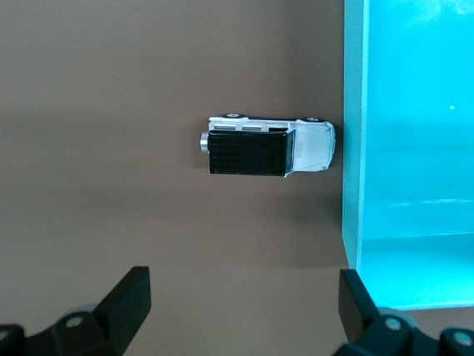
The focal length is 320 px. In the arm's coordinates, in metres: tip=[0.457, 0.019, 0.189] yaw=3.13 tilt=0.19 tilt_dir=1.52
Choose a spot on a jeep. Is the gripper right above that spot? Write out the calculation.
Jeep: pixel (268, 146)
Spot straight below the gripper: (256, 173)
Gap right in the picture ≈ 0.012 m
Gap up in the picture ≈ 0.026 m
Picture right, in the arm's axes = (cos(yaw), sin(yaw)) = (cos(3.13), sin(3.13)) = (-1.000, 0.012)
Picture up, in the arm's axes = (-sin(yaw), cos(yaw)) = (-0.012, -1.000)
Move = gap right * picture right + gap up * picture up = 0.012 * (-1.000, 0.012) + 0.026 * (-0.012, -1.000) = (-0.012, -0.026) m
Goal = tip + move = (0.457, 0.019) + (-0.012, -0.026) = (0.445, -0.007) m
Distance to move = sqrt((-0.012)^2 + (-0.026)^2) = 0.029 m
Lined up (within 0.02 m)? 0.029 >= 0.02, so no
